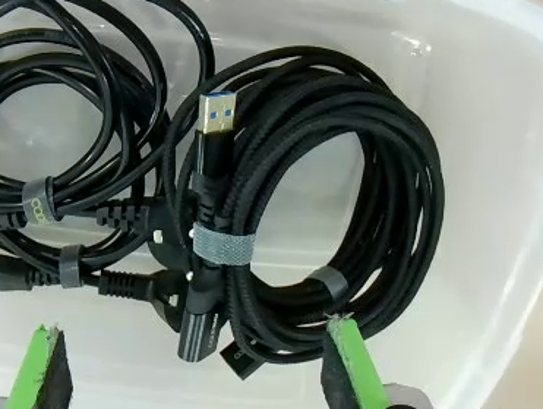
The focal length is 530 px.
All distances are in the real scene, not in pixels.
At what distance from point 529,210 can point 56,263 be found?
22.3cm

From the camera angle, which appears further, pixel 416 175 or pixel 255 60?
pixel 416 175

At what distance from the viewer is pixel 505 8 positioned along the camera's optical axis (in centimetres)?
14.2

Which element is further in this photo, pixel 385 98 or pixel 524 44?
pixel 385 98

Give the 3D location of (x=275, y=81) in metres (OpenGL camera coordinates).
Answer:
(0.002, 0.047, -0.199)

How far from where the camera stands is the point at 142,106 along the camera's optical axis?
226 millimetres

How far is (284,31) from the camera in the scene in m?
0.237

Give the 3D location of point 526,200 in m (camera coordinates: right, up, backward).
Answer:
(0.099, 0.002, -0.190)

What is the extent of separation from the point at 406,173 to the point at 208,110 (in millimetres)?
92

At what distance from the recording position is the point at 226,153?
0.615 ft

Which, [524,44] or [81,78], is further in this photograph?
[81,78]

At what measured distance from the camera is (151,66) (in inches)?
8.12

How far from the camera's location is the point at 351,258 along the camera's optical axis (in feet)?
0.843

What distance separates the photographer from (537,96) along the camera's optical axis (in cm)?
17.1

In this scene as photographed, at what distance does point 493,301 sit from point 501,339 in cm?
1.6

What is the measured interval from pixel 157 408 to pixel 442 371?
0.136m

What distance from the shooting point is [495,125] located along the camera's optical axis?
207mm

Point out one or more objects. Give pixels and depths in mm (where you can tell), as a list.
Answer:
- cables [169,211]
- grey strap [221,245]: 190 mm
- tub [491,107]: 208 mm
- USB plug [218,122]: 185 mm
